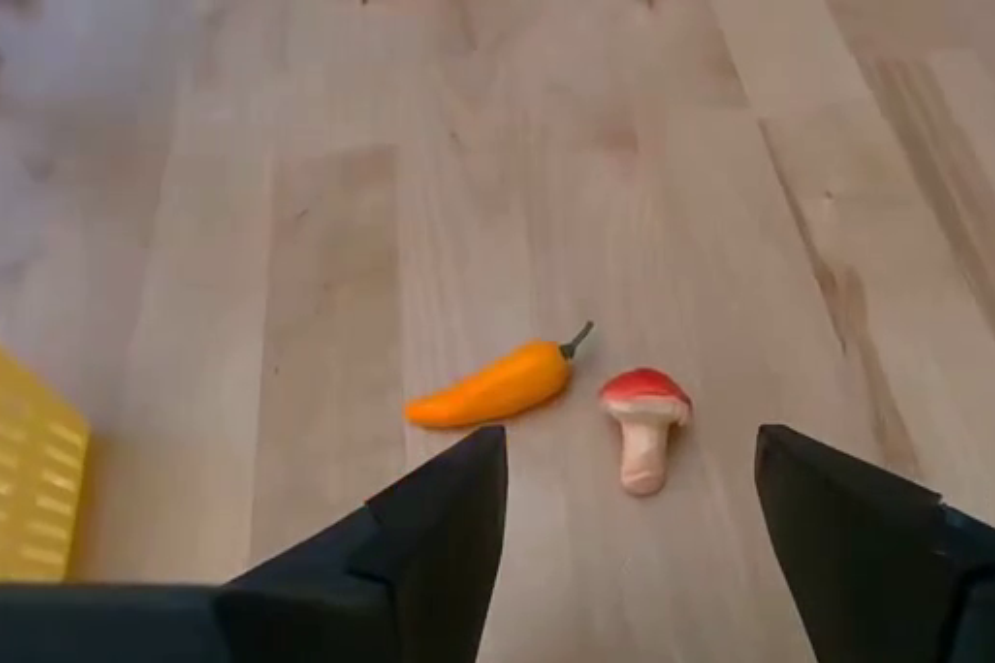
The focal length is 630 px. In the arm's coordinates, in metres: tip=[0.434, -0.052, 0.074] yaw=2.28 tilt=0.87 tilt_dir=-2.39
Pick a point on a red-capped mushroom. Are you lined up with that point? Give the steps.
Red-capped mushroom: at (642, 421)
Going straight down, the gripper lands at: (629, 556)
Error right in the picture ≈ 0.005 m
Error up in the picture ≈ 0.033 m
Picture right, in the arm's axes = (cos(yaw), sin(yaw)) = (cos(2.28), sin(2.28)) = (-0.651, 0.759)
Picture up, in the arm's axes = (-sin(yaw), cos(yaw)) = (-0.759, -0.651)
Move = error right * picture right + error up * picture up = 0.005 * (-0.651, 0.759) + 0.033 * (-0.759, -0.651) = (-0.028, -0.018) m
New position = tip + move = (0.434, -0.052) + (-0.028, -0.018) = (0.406, -0.070) m
Distance to move = sqrt((-0.028)^2 + (-0.018)^2) = 0.033 m
Lined up (within 0.02 m)? 0.033 >= 0.02, so no
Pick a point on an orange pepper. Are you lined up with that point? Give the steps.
Orange pepper: at (495, 380)
Going straight down, the gripper lands at: (629, 556)
Error right in the picture ≈ -0.038 m
Error up in the picture ≈ 0.049 m
Picture right, in the arm's axes = (cos(yaw), sin(yaw)) = (cos(2.28), sin(2.28)) = (-0.651, 0.759)
Picture up, in the arm's axes = (-sin(yaw), cos(yaw)) = (-0.759, -0.651)
Move = error right * picture right + error up * picture up = -0.038 * (-0.651, 0.759) + 0.049 * (-0.759, -0.651) = (-0.012, -0.061) m
New position = tip + move = (0.434, -0.052) + (-0.012, -0.061) = (0.422, -0.113) m
Distance to move = sqrt((-0.012)^2 + (-0.061)^2) = 0.062 m
Lined up (within 0.02 m)? 0.062 >= 0.02, so no
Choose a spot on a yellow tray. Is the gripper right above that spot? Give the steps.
Yellow tray: at (6, 475)
Going straight down, the gripper lands at: (629, 556)
Error right in the picture ≈ -0.156 m
Error up in the picture ≈ 0.014 m
Picture right, in the arm's axes = (cos(yaw), sin(yaw)) = (cos(2.28), sin(2.28)) = (-0.651, 0.759)
Picture up, in the arm's axes = (-sin(yaw), cos(yaw)) = (-0.759, -0.651)
Move = error right * picture right + error up * picture up = -0.156 * (-0.651, 0.759) + 0.014 * (-0.759, -0.651) = (0.091, -0.128) m
New position = tip + move = (0.434, -0.052) + (0.091, -0.128) = (0.525, -0.180) m
Distance to move = sqrt(0.091^2 + (-0.128)^2) = 0.157 m
Lined up (within 0.02 m)? 0.157 >= 0.02, so no
